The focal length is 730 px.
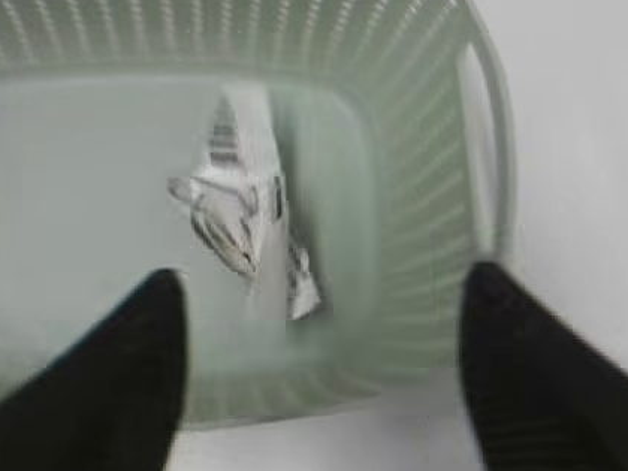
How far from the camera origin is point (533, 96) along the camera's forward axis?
297 millimetres

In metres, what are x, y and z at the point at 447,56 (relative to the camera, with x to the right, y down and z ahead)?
(0.043, -0.058, 0.232)

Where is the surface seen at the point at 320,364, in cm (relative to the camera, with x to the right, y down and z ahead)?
(0.2, 4.5, 26.6)

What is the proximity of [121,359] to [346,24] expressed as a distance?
19.3 cm

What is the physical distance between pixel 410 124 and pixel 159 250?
10.1cm

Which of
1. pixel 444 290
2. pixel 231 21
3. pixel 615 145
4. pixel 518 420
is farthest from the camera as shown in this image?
pixel 615 145

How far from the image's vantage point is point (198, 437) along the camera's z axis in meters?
0.256

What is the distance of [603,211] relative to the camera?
28.9 centimetres

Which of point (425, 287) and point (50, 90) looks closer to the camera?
point (425, 287)

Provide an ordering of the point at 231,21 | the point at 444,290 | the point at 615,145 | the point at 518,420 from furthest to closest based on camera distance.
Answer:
the point at 615,145
the point at 231,21
the point at 444,290
the point at 518,420

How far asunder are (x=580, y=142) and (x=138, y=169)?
0.576ft

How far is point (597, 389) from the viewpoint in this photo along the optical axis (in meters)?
0.084

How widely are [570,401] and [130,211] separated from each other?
0.701 ft

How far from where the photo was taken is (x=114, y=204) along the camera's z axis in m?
0.271

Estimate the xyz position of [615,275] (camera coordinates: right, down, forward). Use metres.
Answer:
(0.116, 0.015, 0.284)

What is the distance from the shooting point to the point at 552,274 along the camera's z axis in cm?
28.1

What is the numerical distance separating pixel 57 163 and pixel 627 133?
0.225 metres

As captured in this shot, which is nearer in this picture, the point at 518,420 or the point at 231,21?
the point at 518,420

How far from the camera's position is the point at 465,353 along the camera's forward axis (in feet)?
0.395

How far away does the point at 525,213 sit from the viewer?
0.938 ft

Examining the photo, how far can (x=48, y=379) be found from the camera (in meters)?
0.087

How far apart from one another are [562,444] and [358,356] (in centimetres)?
18.4

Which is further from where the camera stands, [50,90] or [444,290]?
[50,90]
